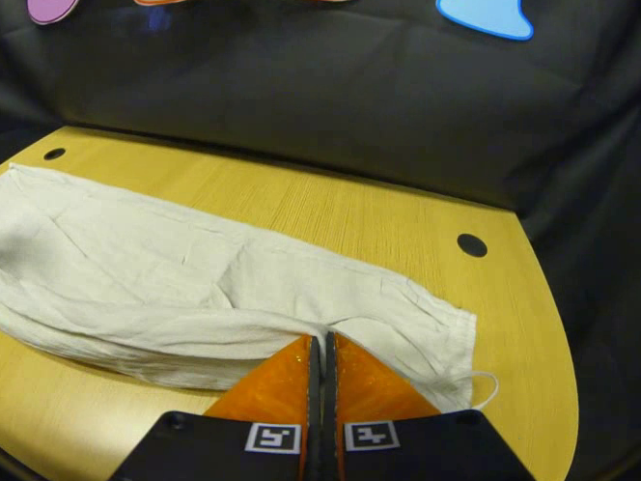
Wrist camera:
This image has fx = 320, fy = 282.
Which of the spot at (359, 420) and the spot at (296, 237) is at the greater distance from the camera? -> spot at (296, 237)
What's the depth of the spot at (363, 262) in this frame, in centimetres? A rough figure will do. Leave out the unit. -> 37
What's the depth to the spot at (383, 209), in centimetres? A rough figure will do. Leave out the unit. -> 47
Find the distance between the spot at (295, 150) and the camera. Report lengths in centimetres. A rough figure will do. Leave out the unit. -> 49
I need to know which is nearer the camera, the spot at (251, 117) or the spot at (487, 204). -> spot at (251, 117)
